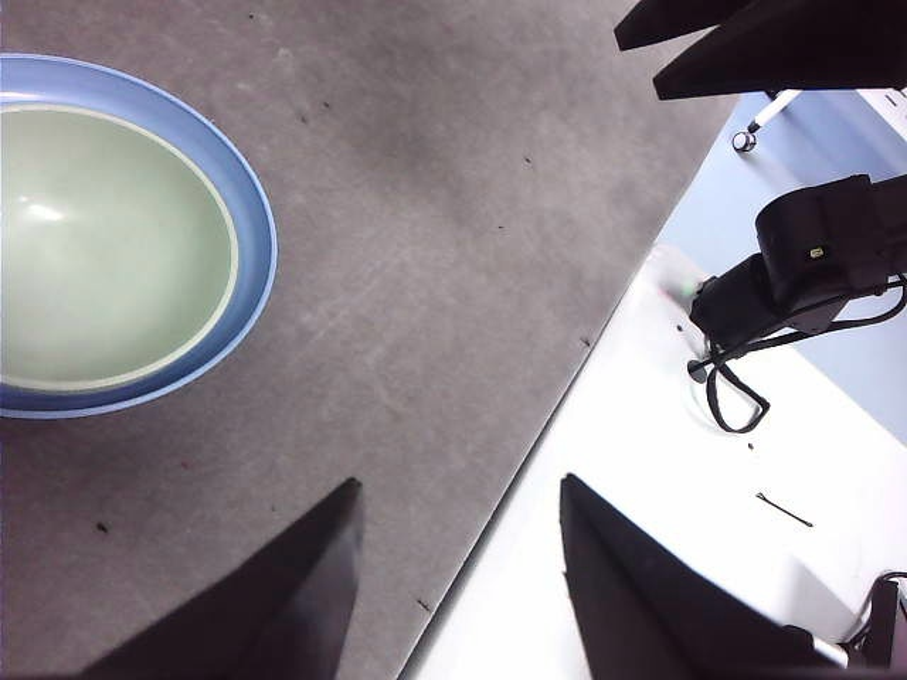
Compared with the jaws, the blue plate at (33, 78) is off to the left.
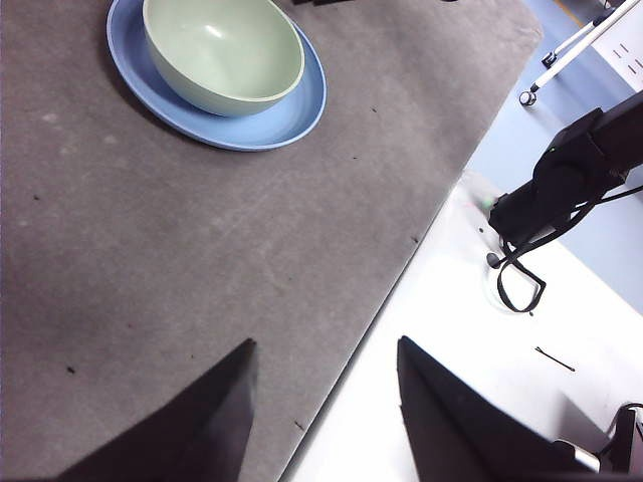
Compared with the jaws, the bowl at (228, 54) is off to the left.
